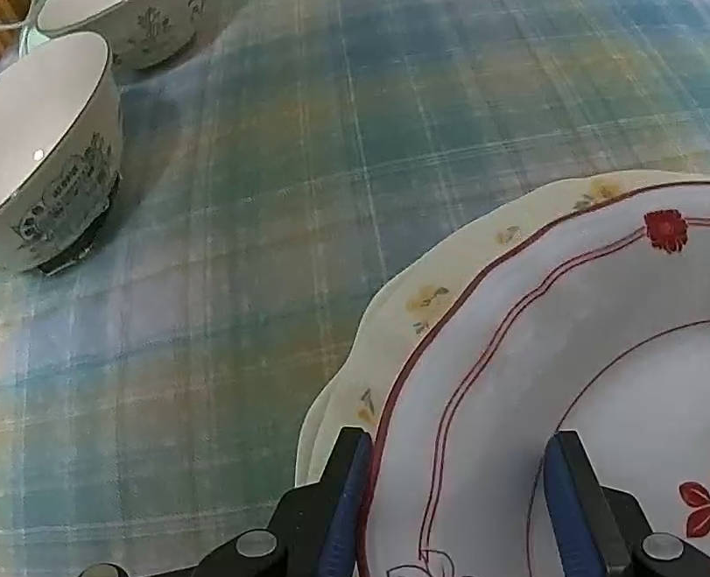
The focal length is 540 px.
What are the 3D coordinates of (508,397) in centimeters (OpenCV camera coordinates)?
(3.4, 2.5, 11.7)

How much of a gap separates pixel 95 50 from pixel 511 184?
0.198m

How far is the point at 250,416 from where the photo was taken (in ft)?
0.611

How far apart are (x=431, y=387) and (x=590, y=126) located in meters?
0.165

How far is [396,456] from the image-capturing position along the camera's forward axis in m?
0.107

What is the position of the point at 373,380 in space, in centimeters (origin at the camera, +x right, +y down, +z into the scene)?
(0.4, 2.4, 13.7)

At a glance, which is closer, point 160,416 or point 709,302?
point 709,302

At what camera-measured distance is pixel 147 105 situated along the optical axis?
29.3cm

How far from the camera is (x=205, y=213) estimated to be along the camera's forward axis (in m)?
0.237

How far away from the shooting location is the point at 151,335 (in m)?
0.212

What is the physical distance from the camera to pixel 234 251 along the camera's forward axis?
8.75 inches

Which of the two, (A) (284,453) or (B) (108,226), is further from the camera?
(B) (108,226)

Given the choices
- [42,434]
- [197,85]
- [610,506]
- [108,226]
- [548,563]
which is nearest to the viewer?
[610,506]

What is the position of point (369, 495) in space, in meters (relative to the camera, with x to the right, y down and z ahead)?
(0.002, 0.041, 0.103)

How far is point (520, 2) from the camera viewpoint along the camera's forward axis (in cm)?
27.5

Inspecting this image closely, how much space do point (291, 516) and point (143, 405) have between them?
13.0 centimetres

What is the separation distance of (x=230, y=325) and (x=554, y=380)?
12.8 cm

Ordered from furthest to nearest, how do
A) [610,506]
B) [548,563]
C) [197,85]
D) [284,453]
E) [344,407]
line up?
[197,85], [284,453], [344,407], [548,563], [610,506]

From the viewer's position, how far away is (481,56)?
0.834ft

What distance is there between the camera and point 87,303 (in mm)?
229

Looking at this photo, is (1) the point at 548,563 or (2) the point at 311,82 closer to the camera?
(1) the point at 548,563

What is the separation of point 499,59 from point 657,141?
0.091 metres

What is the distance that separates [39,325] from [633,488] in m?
0.254
